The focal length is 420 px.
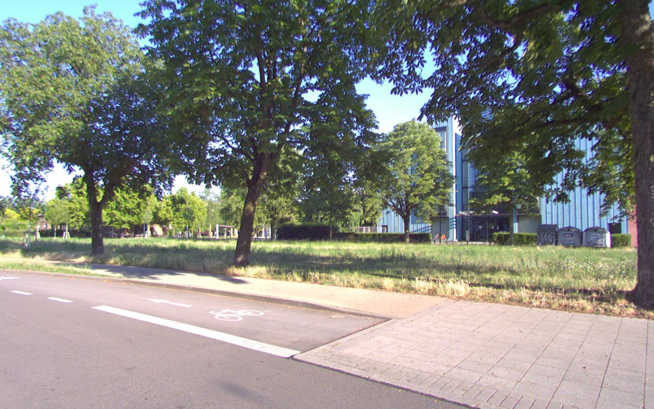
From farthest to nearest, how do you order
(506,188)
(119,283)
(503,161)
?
(506,188) → (503,161) → (119,283)

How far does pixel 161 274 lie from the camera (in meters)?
12.6

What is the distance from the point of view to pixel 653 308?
643cm

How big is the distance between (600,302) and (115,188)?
62.2ft

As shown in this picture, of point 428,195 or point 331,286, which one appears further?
point 428,195

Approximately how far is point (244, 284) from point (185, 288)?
1.36 metres

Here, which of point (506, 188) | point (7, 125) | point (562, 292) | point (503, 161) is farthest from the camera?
point (506, 188)

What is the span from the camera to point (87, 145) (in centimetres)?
1557

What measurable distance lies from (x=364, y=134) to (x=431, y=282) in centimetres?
522

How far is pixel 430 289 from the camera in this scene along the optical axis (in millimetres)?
8527

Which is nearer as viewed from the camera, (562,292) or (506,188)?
(562,292)

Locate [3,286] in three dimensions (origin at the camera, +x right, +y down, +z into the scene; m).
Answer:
(-8.82, 2.16, 11.10)

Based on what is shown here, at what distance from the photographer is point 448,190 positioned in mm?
37693

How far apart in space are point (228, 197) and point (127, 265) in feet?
99.2

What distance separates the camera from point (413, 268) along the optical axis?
1350 cm

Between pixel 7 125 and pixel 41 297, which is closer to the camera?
pixel 41 297

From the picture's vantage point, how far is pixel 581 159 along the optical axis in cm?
1275

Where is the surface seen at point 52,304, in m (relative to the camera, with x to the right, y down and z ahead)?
(-5.37, 1.91, 8.00)

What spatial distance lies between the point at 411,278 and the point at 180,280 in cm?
596

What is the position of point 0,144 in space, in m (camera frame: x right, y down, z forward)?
(-12.90, -2.32, 16.24)

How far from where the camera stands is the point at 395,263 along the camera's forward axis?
1403 centimetres

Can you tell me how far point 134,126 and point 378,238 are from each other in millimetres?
31242

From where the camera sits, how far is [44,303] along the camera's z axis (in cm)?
809
